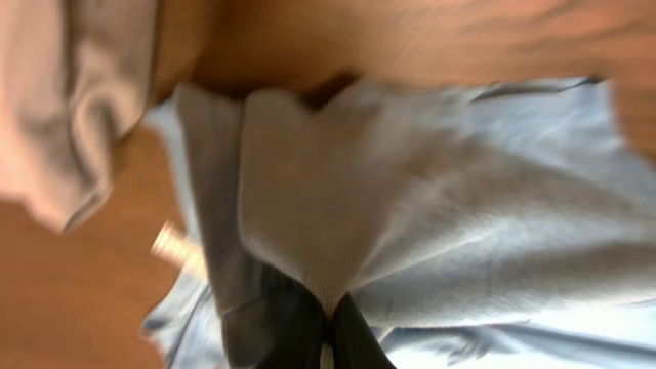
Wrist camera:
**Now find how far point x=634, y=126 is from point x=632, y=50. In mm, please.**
~42 mm

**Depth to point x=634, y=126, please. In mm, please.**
~179 mm

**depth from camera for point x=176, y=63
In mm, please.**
~173 mm

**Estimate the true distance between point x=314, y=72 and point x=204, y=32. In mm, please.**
~57 mm

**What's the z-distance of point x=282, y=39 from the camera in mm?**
~165 mm

